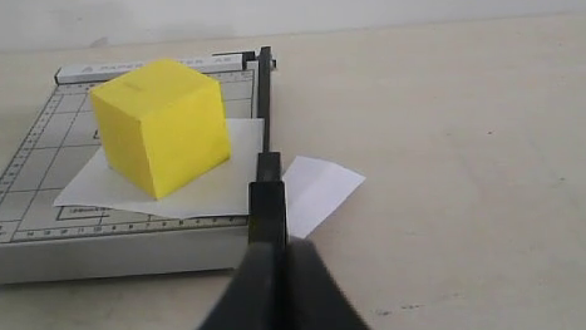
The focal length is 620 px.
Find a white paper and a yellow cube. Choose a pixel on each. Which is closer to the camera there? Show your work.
White paper: at (320, 185), depth ≈ 42.4 cm
Yellow cube: at (158, 112), depth ≈ 37.9 cm
Compare the depths: 37.9 < 42.4
Closer: yellow cube
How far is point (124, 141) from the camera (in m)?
0.397
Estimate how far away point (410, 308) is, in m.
0.358
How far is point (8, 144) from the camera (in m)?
0.539
